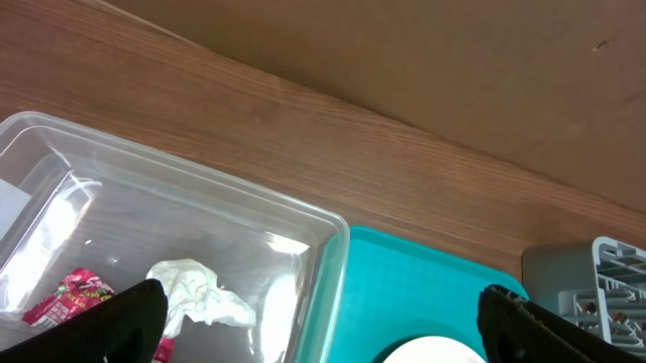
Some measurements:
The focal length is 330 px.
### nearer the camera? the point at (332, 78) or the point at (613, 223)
point at (332, 78)

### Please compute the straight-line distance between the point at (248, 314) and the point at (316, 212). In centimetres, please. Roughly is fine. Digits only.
13

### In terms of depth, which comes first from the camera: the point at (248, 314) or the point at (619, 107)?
point at (248, 314)

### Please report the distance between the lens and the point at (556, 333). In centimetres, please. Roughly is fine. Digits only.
7

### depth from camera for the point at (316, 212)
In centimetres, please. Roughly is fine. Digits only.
32

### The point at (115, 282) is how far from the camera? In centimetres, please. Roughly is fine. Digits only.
34

